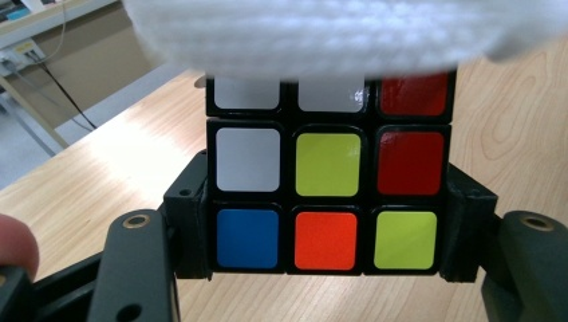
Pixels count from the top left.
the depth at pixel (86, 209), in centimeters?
29.6 centimeters from the camera.
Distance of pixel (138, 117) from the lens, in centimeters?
Its depth is about 42.3 centimeters.
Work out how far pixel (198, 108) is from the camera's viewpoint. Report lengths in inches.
I'd estimate 15.7 inches.
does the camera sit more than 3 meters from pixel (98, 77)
no
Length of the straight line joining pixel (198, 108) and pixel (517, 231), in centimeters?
My estimate is 38.3 centimeters.
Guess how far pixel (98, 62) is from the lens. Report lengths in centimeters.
It's 132.4 centimeters away.
